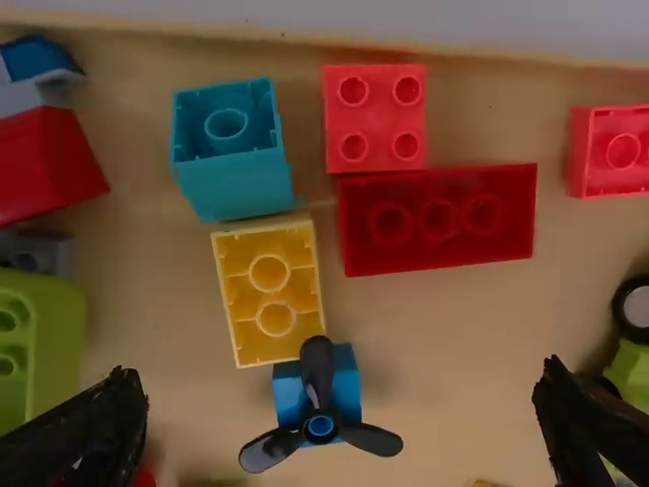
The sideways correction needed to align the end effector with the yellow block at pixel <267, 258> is 0.9 in to the left.
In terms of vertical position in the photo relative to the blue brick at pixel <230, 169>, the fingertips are further down.
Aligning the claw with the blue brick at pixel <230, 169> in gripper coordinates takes 1.2 in to the left and 1.7 in up.
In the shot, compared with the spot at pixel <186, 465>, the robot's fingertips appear higher.
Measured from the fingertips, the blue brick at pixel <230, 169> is 2.7 in away.
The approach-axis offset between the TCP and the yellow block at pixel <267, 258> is 1.9 in.
